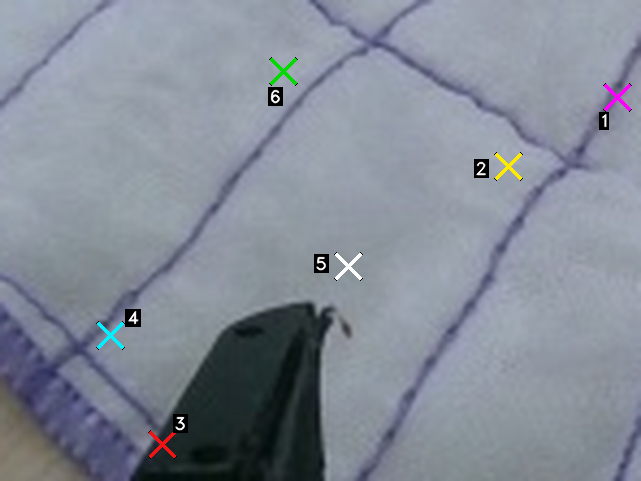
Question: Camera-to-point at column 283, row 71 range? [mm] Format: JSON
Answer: {"estimate_mm": 173}

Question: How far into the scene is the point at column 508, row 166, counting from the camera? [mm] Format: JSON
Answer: {"estimate_mm": 161}

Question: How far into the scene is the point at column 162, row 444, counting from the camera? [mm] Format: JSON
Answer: {"estimate_mm": 73}

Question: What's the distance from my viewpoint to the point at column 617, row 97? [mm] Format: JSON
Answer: {"estimate_mm": 170}

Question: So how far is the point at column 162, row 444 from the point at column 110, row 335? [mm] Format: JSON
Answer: {"estimate_mm": 74}

